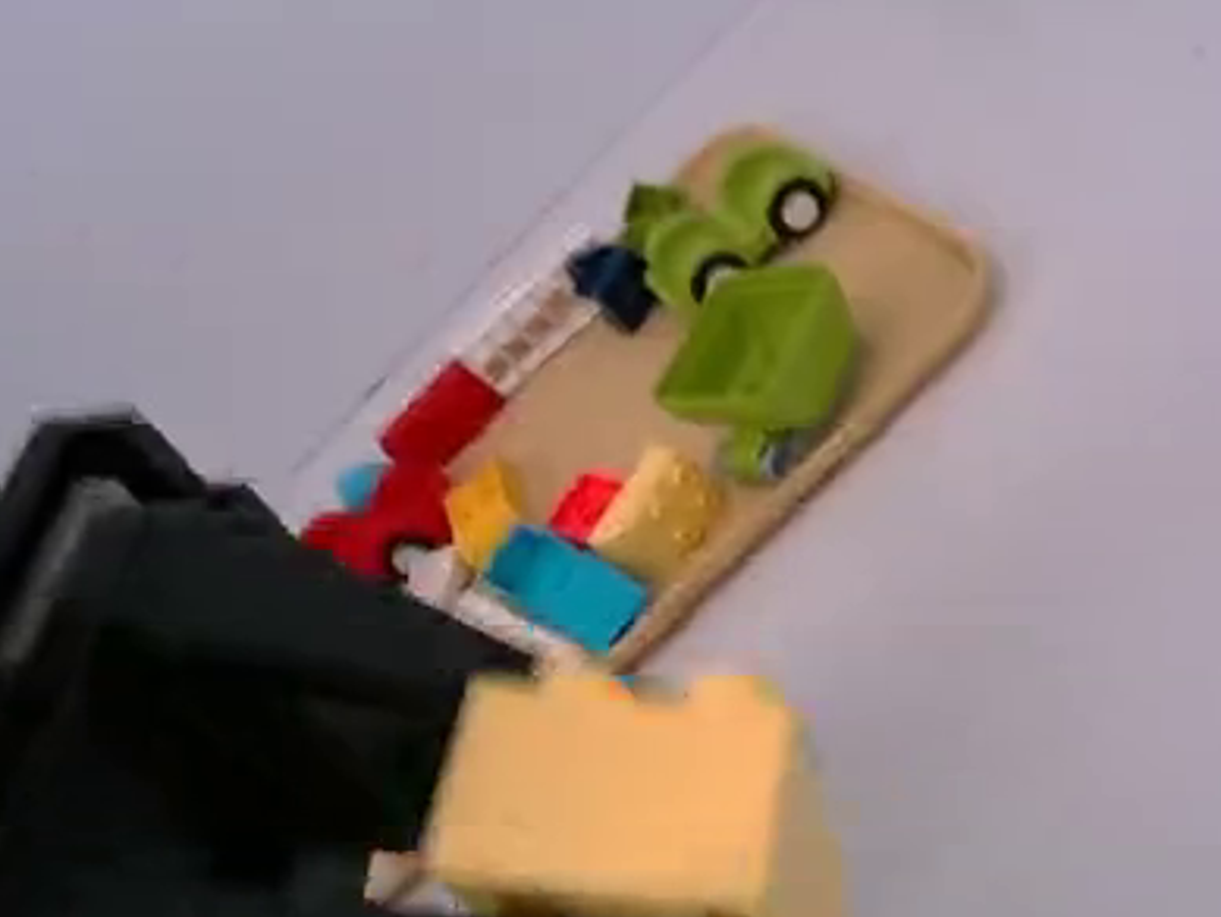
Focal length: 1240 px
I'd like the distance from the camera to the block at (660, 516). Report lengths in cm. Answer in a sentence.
Relative to the camera, the block at (660, 516) sits at a depth of 47.3 centimetres.

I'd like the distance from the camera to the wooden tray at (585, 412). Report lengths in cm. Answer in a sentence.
Relative to the camera, the wooden tray at (585, 412) sits at a depth of 60.5 centimetres.

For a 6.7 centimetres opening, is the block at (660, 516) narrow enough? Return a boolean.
True

